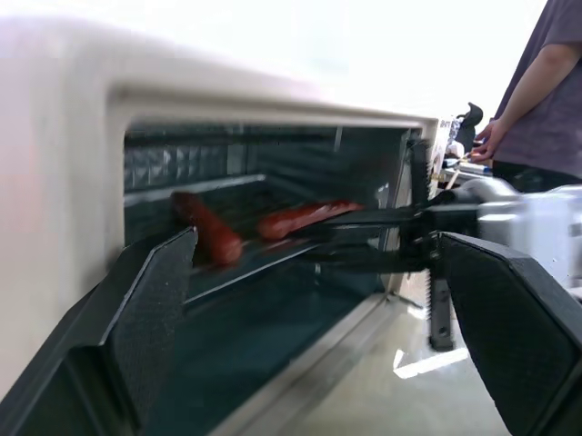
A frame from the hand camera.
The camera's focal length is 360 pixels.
Question: What depth does the camera see the spot at pixel x=378, y=203 at, in meters? Answer in JSON.
Answer: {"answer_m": 0.371}

Question: The spot at pixel x=65, y=99 or the person located at x=545, y=91, which one's closer? Answer in JSON.
Answer: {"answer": "spot at pixel x=65, y=99"}

Question: Determine whether the spot at pixel x=86, y=151 is located at a distance greater than 0.055 m from the camera. Answer in JSON.
Answer: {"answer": true}

